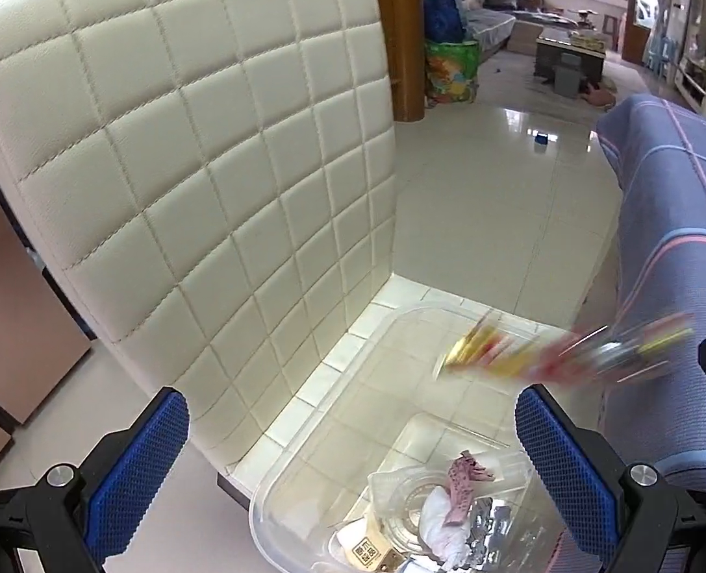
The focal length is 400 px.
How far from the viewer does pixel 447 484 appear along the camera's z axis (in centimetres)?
35.6

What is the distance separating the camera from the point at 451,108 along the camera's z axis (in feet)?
7.479

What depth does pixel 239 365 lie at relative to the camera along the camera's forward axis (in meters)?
0.362

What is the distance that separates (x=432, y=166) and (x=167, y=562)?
70.06 inches

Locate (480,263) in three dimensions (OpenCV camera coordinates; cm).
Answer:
(42.6, -7.5, 129.0)

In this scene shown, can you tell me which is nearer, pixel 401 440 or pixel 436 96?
pixel 401 440

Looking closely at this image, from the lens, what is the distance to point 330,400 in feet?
1.001

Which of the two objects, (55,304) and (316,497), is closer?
(316,497)

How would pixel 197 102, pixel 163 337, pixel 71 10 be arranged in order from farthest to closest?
pixel 163 337, pixel 197 102, pixel 71 10

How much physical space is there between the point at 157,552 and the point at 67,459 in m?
0.414

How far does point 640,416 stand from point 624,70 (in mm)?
5097

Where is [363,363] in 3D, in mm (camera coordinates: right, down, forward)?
(9, 64, 330)

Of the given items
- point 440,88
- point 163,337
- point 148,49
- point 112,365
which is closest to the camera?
point 148,49

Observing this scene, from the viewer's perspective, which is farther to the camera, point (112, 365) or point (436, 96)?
point (436, 96)

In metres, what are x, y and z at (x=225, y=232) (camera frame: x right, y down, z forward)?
(-0.100, -0.042, 0.300)

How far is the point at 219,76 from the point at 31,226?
0.547ft

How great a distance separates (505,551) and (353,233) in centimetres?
38.4

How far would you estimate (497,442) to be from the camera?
0.408 metres

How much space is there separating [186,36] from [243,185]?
12.8 centimetres

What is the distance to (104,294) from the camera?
215mm

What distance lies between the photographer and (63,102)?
160mm

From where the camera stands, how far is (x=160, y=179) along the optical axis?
23.5 centimetres

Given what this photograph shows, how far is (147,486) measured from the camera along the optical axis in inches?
3.09
